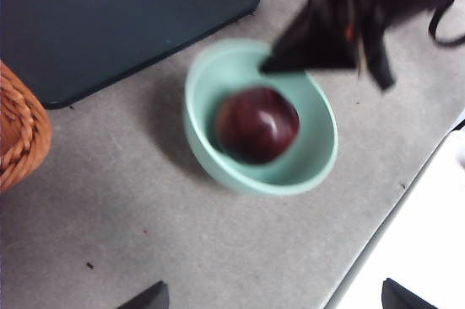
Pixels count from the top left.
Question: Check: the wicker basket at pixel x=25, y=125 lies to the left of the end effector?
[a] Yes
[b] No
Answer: [a]

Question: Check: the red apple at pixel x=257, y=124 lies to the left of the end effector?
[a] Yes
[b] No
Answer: [a]

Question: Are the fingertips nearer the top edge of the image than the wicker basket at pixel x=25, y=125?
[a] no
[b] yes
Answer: [a]

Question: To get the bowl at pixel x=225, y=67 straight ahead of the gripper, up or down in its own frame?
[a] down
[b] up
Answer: [b]

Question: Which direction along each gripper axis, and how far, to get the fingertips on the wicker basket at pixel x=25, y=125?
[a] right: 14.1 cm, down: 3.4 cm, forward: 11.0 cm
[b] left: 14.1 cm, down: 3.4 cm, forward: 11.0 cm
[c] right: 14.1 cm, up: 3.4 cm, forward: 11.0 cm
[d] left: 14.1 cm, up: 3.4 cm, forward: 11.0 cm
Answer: [d]

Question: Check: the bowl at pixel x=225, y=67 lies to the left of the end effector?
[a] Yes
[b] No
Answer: [a]

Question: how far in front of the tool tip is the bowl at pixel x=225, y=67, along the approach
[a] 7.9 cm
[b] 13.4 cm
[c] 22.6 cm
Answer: [c]

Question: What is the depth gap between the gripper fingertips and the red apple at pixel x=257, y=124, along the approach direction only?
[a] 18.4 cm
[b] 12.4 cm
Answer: [a]

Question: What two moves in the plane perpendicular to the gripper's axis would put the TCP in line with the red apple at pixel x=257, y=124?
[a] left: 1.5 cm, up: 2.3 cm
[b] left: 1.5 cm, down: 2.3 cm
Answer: [a]

